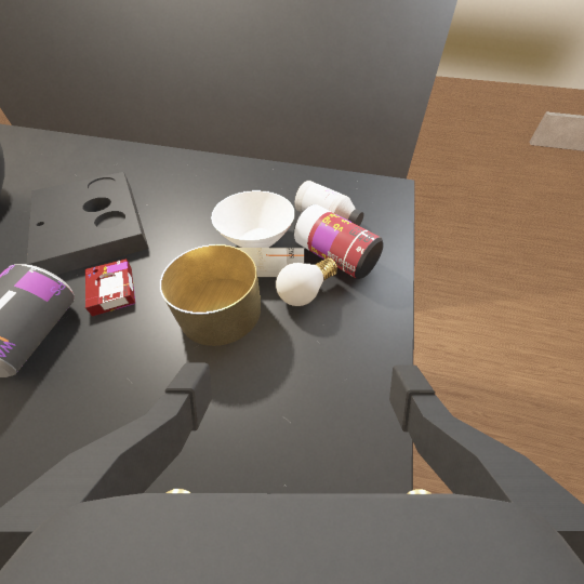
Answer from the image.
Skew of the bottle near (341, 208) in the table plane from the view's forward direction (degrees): 50
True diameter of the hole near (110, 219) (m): 0.045
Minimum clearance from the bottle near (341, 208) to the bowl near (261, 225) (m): 0.036
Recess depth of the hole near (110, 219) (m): 0.010
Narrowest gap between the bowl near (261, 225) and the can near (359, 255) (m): 0.005
